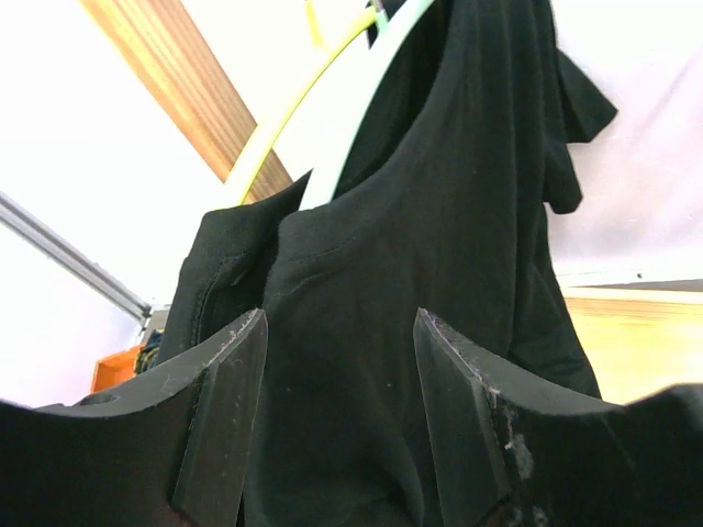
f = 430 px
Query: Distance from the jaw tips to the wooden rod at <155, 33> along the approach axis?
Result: 138 mm.
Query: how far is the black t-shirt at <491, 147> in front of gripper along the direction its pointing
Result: 148 mm.
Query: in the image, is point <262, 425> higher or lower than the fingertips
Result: Lower.
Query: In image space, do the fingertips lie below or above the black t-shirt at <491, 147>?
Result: Below.
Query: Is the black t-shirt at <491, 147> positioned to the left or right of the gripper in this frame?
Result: Right.
